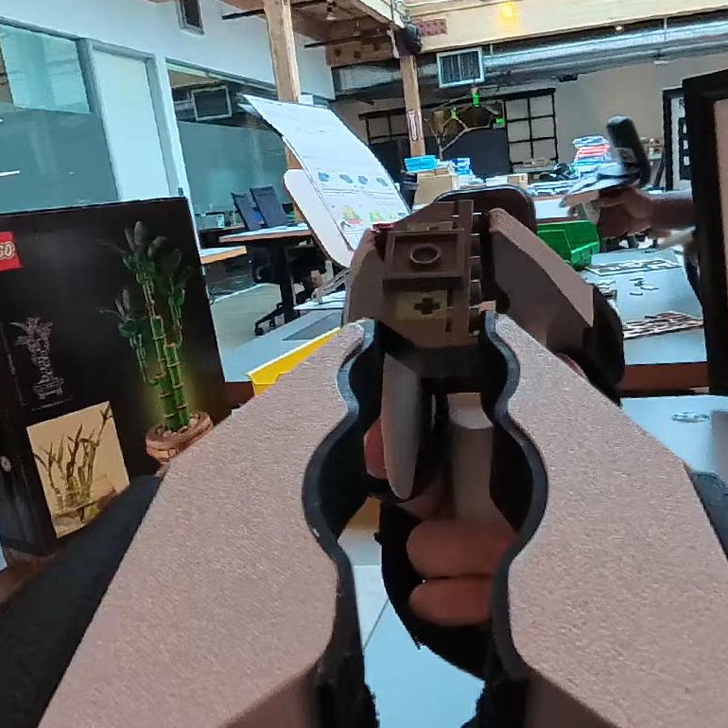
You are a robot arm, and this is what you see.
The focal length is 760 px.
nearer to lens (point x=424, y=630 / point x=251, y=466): point x=251, y=466
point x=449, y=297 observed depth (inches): 5.8
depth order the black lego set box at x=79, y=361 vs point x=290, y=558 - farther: black lego set box at x=79, y=361
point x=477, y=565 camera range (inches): 9.1
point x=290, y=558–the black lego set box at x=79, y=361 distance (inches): 21.0
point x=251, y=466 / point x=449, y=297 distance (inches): 2.5
